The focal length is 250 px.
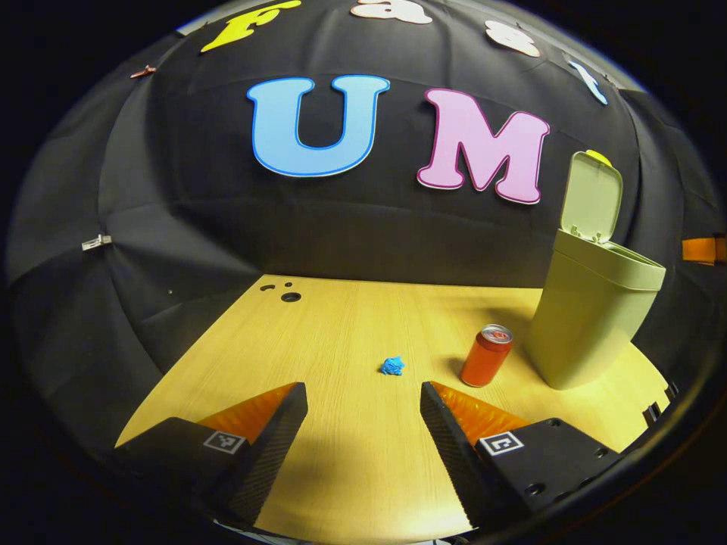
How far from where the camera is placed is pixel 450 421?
0.303 feet

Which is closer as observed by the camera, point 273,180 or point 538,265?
point 273,180

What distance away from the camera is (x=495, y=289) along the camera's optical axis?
2.339 ft

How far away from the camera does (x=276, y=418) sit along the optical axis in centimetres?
9.5

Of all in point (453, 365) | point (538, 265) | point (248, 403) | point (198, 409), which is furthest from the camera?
point (538, 265)

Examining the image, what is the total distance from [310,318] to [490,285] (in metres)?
0.554

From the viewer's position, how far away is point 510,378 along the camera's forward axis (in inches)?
13.73

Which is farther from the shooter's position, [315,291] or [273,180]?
[315,291]

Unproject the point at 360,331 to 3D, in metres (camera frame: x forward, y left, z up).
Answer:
(0.493, 0.005, -0.139)

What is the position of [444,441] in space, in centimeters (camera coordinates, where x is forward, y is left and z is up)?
(8.8, -4.1, -9.6)

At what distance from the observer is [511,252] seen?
2.017 ft

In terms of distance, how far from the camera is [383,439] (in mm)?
246

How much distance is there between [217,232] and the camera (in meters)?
0.582

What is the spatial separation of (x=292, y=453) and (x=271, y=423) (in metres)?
0.216

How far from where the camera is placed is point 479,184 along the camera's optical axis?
0.522 m

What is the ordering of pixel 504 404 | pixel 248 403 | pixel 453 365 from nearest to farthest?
pixel 248 403 → pixel 504 404 → pixel 453 365

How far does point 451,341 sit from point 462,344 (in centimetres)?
2.5

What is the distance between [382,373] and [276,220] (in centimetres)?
47.9

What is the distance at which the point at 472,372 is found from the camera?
0.338 metres

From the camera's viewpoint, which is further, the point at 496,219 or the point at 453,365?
the point at 496,219

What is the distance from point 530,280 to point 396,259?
45.9 cm

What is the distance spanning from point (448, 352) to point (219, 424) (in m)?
0.437

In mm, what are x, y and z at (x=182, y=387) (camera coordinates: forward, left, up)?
(274, 299, -212)
